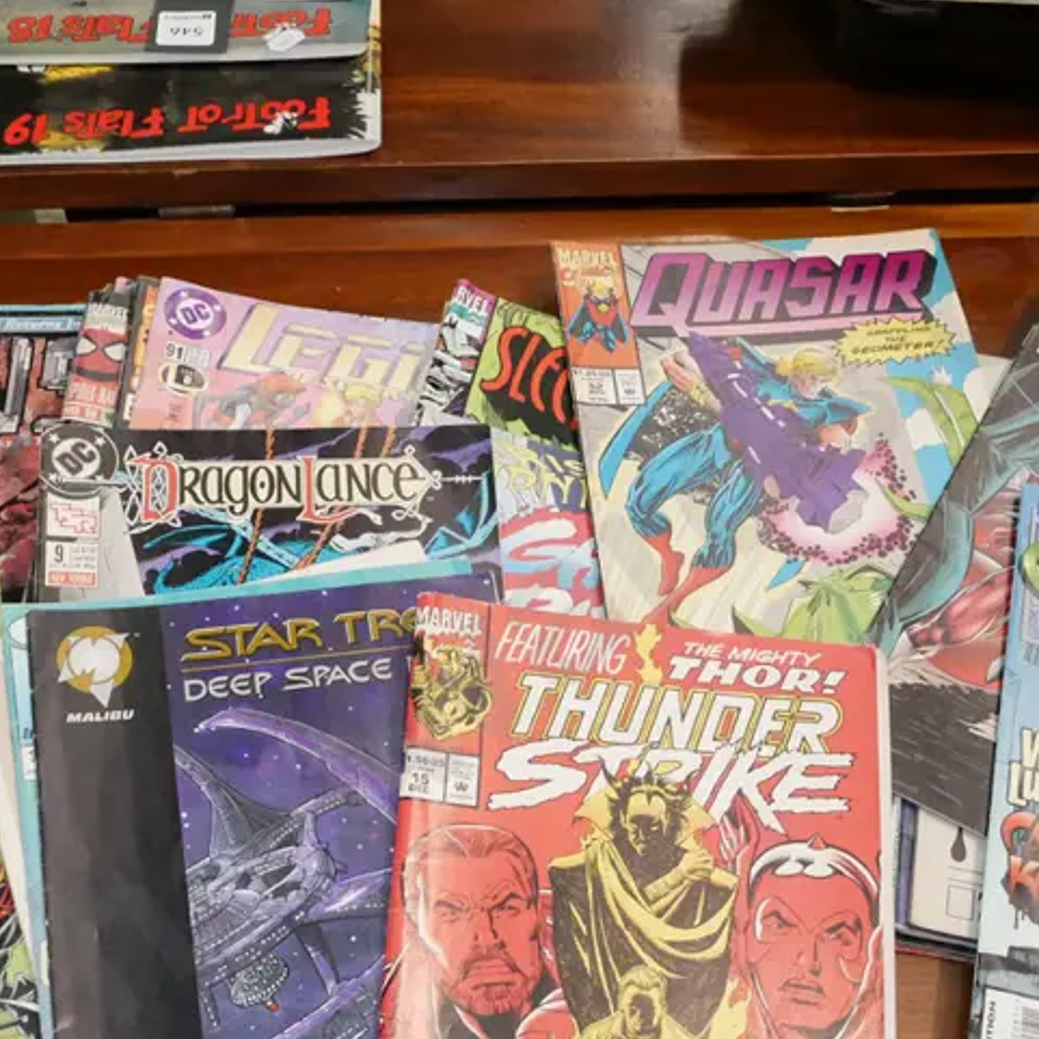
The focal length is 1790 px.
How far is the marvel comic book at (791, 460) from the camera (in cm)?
70.7
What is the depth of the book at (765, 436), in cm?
70.7
